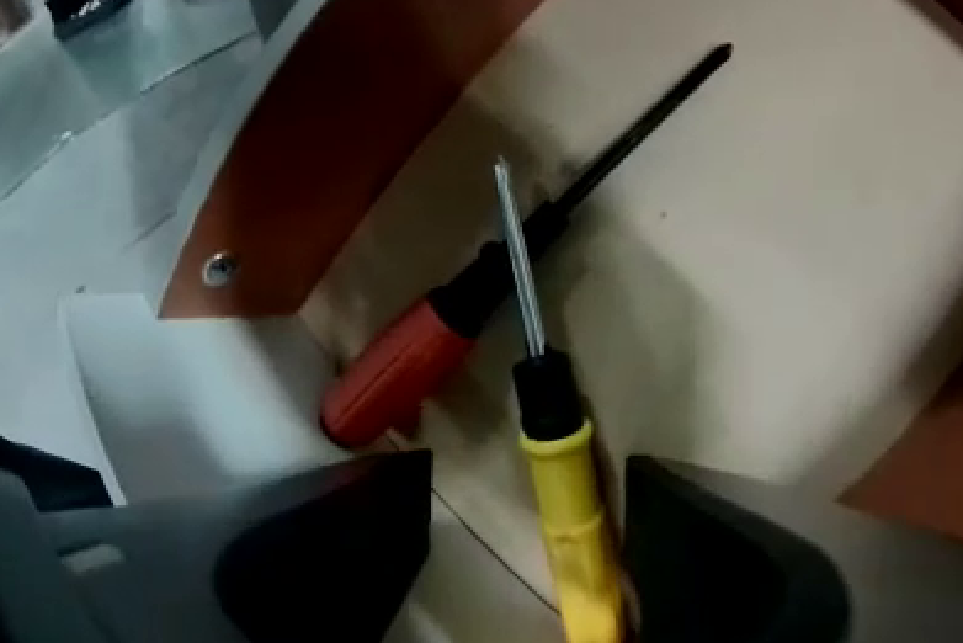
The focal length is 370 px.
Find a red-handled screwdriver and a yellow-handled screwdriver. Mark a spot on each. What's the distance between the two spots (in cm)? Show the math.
Red-handled screwdriver: pixel (424, 348), depth ≈ 10.3 cm
Yellow-handled screwdriver: pixel (555, 429), depth ≈ 9.6 cm
Offset in the image plane ≈ 4.2 cm
Depth offset = 10.3 − 9.6 = 0.7 cm
Total distance = √(offset in the image plane² + depth offset²) = √(4.2² + 0.7²) = 4.3 cm
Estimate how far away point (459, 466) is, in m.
0.116
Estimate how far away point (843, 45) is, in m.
0.088
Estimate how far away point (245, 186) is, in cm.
8.1
